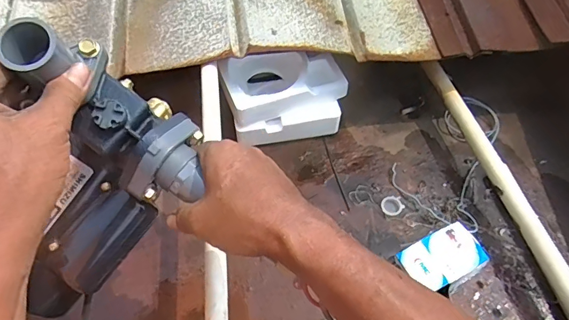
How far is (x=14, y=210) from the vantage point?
244mm

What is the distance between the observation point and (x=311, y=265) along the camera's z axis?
0.278m

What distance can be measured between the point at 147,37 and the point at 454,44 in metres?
0.520

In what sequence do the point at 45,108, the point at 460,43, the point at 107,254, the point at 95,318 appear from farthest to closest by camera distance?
1. the point at 460,43
2. the point at 95,318
3. the point at 107,254
4. the point at 45,108

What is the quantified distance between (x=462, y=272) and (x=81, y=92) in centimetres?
57.9

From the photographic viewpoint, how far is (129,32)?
2.338 feet

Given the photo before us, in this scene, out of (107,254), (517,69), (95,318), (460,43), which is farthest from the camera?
(517,69)

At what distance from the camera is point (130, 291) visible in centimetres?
67.1

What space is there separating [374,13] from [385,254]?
1.405ft

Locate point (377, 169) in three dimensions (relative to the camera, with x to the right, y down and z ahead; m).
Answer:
(0.177, 0.018, 0.799)

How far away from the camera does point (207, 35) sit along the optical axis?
0.698 m

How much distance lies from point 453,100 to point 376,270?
1.957 feet

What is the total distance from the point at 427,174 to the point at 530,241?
0.205 metres

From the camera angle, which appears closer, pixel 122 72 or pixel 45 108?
pixel 45 108

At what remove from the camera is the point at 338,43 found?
0.707m

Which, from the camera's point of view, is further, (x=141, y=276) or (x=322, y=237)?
(x=141, y=276)

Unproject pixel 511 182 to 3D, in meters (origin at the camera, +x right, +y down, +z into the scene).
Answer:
(0.376, 0.037, 0.699)

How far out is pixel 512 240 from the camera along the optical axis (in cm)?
70.6

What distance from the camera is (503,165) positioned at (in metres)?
0.718

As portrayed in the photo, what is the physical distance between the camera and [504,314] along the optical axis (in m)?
0.646

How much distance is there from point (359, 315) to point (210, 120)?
421 millimetres

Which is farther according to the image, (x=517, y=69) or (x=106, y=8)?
(x=517, y=69)

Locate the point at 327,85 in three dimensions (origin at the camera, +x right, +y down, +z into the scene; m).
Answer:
(0.078, -0.136, 0.777)
